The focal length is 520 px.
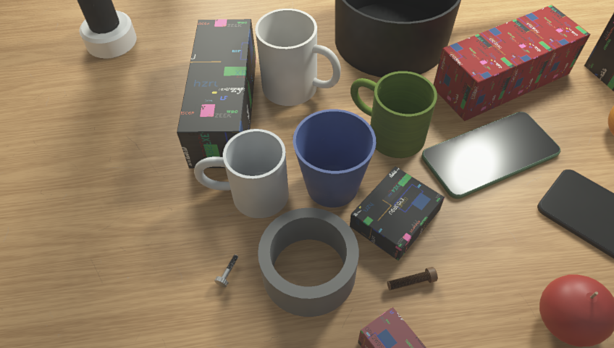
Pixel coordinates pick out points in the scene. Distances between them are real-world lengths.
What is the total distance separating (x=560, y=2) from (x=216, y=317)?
0.698 m

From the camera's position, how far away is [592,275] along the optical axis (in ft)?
1.772

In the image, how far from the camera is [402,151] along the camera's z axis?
24.49 inches

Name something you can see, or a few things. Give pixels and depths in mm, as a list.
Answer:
- box (217, 88): 611 mm
- mug (252, 161): 601 mm
- bolt (226, 273): 538 mm

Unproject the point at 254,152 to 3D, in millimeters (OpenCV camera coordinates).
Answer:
(-60, -24, 589)

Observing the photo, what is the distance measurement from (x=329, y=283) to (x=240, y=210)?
0.508ft

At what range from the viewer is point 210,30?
2.207 feet

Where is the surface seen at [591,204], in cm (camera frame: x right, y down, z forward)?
(32.0, 3.4, 58.2)

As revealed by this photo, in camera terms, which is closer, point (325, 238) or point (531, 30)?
point (325, 238)

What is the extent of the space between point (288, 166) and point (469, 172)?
21.5 centimetres

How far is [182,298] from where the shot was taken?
53.3cm

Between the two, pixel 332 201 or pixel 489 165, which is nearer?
pixel 332 201

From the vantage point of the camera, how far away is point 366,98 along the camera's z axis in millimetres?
692

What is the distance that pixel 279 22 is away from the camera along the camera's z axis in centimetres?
66.3

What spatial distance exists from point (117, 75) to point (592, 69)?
66.0 cm

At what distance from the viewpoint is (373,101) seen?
0.599m

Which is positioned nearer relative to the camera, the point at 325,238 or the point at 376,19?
the point at 325,238

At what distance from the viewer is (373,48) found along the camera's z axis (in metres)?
0.679
